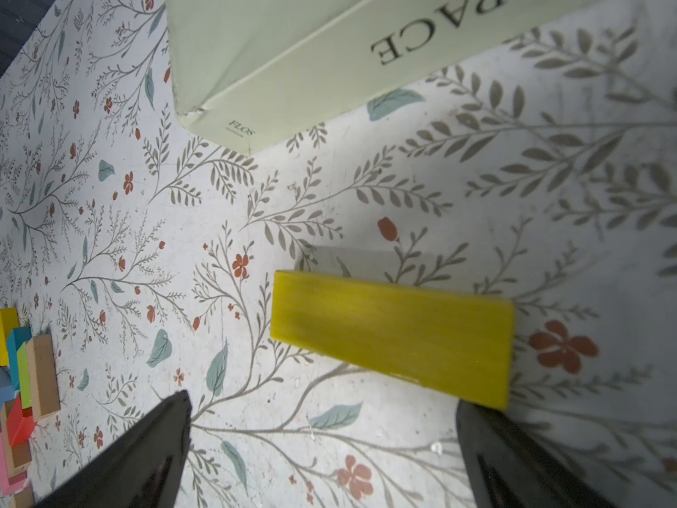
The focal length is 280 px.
**In the gripper's frame, what is the left/right and up/down move toward the pale green book? Give it in cm. Answer in JSON. Positive means right and down.**
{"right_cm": -2.3, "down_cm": -9.9}

**In the gripper's frame, what is the left/right and up/down move toward the single yellow block? Give it in cm. Answer in JSON. Count right and down as positive.**
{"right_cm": 2.1, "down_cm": -2.0}

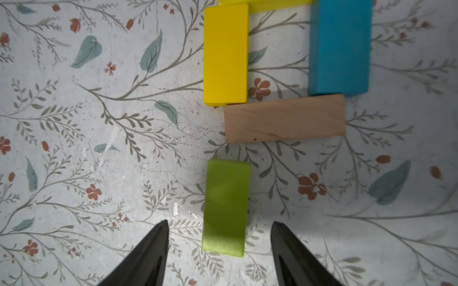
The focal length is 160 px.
**In the gripper's frame, what is the left/right and up/down move toward the green block at (225, 208)? Give it in cm. Answer in JSON. Positive means right and down.**
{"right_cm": 0.2, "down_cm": 0.0}

**In the gripper's frame, what is the left/right and up/down move toward the tan block at (285, 118)? Give it in cm. Answer in JSON. Count right and down as positive.**
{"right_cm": 4.0, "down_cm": -5.3}

